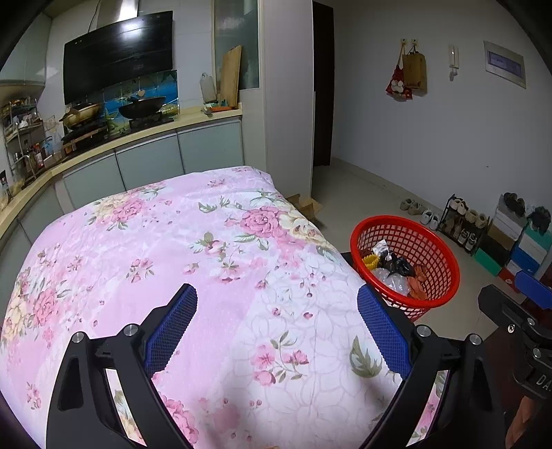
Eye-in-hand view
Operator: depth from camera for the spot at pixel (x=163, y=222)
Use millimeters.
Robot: Roughly 340mm
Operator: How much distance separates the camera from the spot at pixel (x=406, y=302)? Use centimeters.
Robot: Roughly 22.0cm
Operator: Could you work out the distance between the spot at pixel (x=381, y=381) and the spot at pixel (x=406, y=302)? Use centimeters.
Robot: Roughly 11.8cm
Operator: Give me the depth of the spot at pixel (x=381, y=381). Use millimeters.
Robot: Roughly 136mm
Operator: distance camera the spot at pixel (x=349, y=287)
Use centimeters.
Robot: Roughly 22.1cm
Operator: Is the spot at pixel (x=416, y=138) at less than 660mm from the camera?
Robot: No
